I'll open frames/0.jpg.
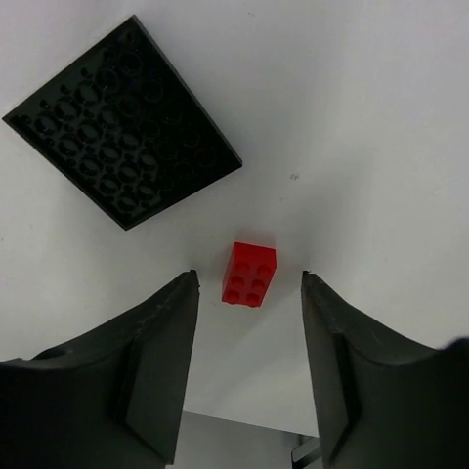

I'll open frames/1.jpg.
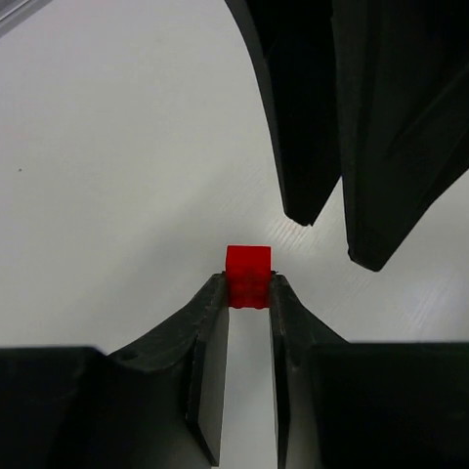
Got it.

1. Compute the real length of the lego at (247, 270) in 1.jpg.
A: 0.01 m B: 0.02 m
B: 0.02 m
